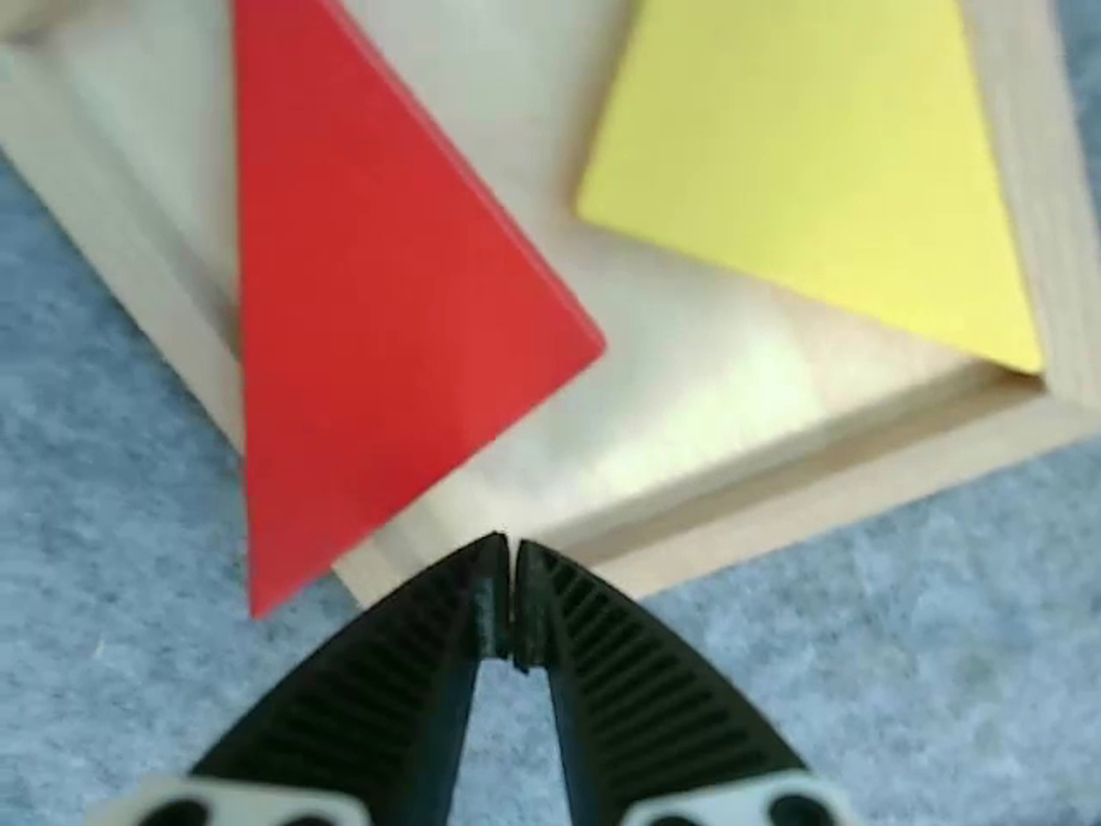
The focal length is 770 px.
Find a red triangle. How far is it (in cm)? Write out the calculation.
Location: (406, 326)
Edge pixels: (243, 307), (573, 298)
Size in the image = √((573 - 243)² + (307 - 298)²) = 330 px
Real size ≈ 4.8 cm
Depth = focal length × real size / size in the image = 770 × 4.8 / 330 = 11.2 cm
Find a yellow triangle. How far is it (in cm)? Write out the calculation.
Location: (797, 145)
Edge pixels: (625, 60), (1001, 190)
Size in the image = √((1001 - 625)² + (190 - 60)²) = 398 px
Real size ≈ 5.1 cm
Depth = focal length × real size / size in the image = 770 × 5.1 / 398 = 9.9 cm
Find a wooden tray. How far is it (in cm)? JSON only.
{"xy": [747, 420], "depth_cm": 12.2}
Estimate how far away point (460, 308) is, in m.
0.111
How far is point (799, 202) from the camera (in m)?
0.103
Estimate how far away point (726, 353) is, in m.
0.117
